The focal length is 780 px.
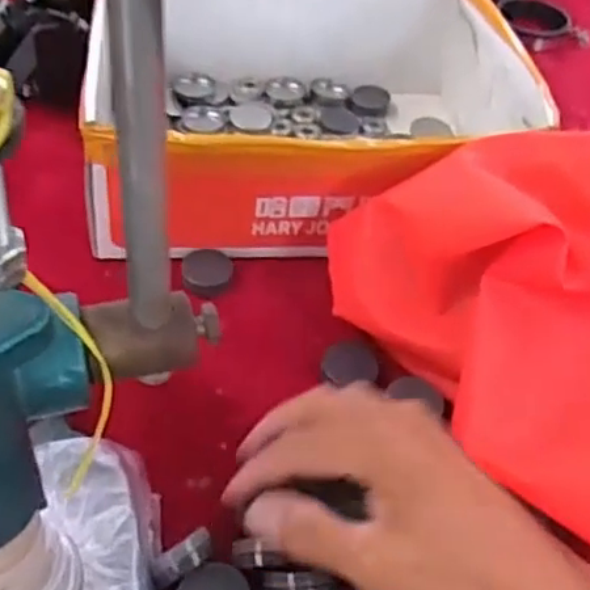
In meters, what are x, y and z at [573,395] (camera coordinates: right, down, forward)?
(0.129, 0.047, 0.367)

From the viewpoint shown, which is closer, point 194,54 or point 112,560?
point 112,560

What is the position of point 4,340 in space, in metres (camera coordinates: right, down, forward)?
(-0.078, 0.012, 0.209)

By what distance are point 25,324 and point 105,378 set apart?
0.049 meters

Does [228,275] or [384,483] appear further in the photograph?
[228,275]

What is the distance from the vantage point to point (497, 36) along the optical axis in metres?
0.552

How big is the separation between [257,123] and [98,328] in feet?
1.277

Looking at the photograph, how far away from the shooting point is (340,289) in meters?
0.469

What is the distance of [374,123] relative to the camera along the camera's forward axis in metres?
0.637

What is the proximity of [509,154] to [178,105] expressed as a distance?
0.952 ft

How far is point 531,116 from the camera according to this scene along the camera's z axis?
0.523 meters

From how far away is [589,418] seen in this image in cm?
35.8

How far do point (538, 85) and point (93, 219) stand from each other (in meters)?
0.300

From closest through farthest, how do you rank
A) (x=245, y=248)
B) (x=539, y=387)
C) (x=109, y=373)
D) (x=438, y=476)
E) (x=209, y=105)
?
(x=109, y=373), (x=438, y=476), (x=539, y=387), (x=245, y=248), (x=209, y=105)

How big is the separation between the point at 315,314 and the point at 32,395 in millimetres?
259

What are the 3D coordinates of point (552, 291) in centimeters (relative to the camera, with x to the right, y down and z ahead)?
(12.8, -0.2, 39.3)

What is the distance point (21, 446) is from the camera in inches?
10.19

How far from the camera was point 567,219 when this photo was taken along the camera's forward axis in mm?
403

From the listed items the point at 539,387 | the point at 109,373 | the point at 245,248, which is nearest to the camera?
the point at 109,373

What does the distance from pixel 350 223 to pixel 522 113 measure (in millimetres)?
165

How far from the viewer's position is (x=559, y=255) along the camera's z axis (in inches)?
15.32

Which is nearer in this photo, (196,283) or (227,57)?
(196,283)

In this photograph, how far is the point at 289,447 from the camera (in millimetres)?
367
